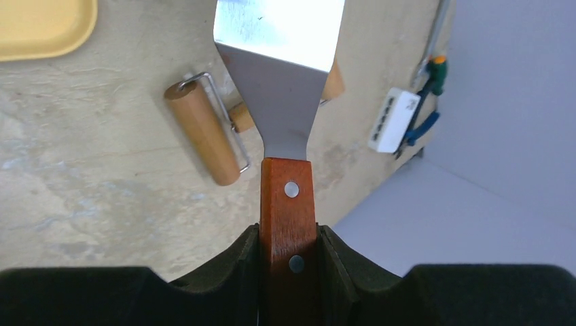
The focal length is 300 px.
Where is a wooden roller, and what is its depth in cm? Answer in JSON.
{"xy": [189, 102], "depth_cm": 23.0}
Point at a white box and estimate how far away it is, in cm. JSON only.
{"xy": [401, 102], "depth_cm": 46.1}
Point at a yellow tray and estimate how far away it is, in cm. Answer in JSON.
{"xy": [47, 26], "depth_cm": 17.6}
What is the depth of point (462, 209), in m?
0.595
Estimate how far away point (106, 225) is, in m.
0.262
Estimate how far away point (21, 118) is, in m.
0.190
